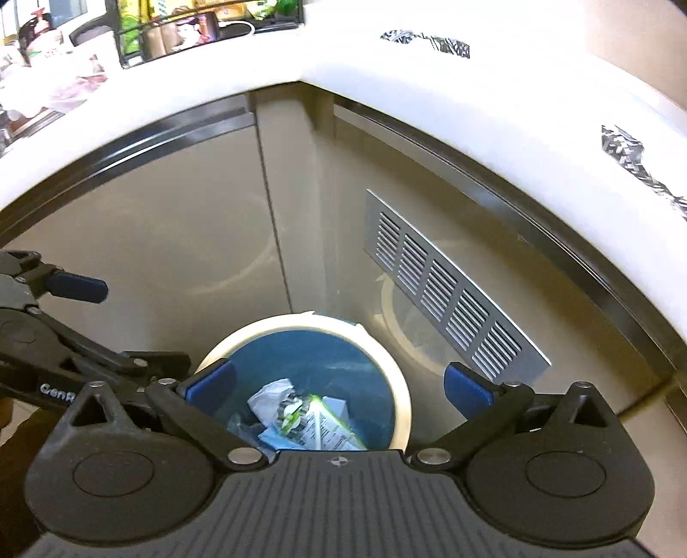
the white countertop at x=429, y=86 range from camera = 7 in
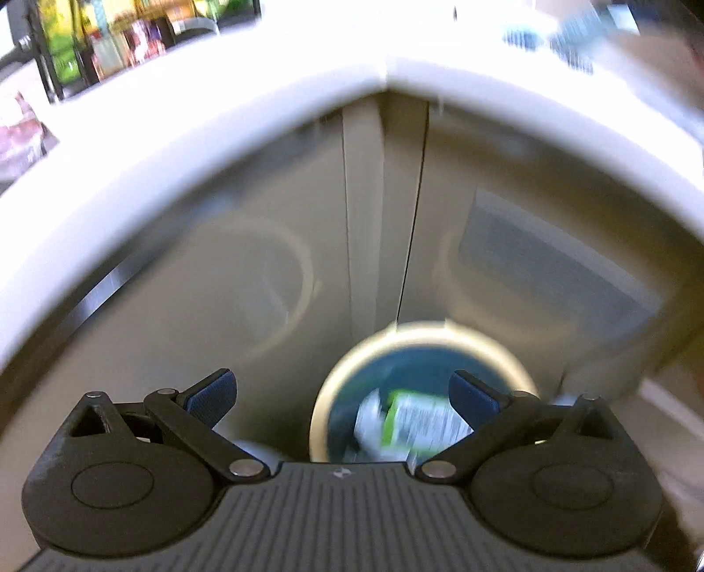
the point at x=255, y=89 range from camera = 6 in
